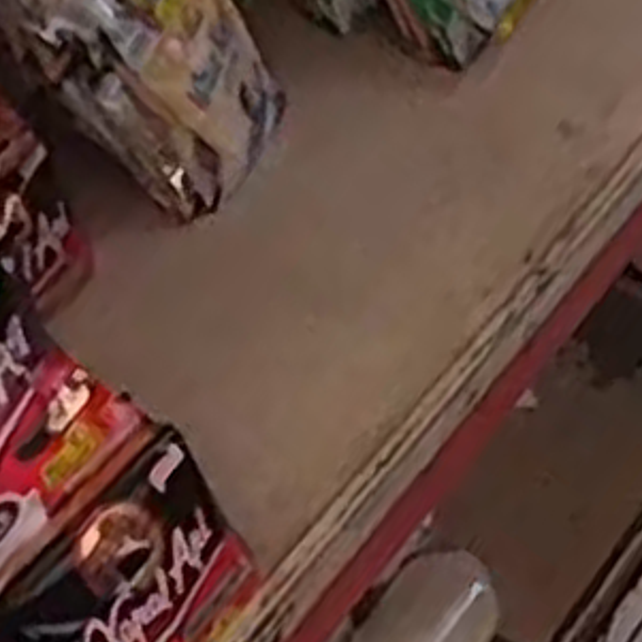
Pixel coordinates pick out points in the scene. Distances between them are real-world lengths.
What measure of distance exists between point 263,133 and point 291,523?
231 mm

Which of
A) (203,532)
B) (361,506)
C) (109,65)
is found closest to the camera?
(203,532)

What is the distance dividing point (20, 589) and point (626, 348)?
0.782m

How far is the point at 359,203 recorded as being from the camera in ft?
2.290

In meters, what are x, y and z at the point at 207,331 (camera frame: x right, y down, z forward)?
(-0.050, 0.005, 0.629)

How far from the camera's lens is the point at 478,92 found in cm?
72.9

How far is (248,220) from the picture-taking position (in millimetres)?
692

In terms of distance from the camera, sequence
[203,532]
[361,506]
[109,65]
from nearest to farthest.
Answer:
[203,532]
[361,506]
[109,65]

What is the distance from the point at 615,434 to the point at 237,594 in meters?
0.670

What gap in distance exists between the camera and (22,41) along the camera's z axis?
2.097ft

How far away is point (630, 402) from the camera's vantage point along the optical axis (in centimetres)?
114.5

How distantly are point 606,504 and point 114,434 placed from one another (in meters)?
0.680

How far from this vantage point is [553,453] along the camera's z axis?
3.629 ft

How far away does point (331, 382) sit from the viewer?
0.600m

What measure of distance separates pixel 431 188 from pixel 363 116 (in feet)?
0.219

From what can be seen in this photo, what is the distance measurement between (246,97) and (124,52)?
0.073 meters

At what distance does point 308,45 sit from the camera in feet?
2.522

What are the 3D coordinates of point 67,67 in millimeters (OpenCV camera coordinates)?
(-112, -111, 646)

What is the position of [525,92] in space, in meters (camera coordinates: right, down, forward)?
(0.106, -0.116, 0.728)

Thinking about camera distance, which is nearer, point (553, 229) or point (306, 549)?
point (306, 549)

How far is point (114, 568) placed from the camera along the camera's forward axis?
1.566ft
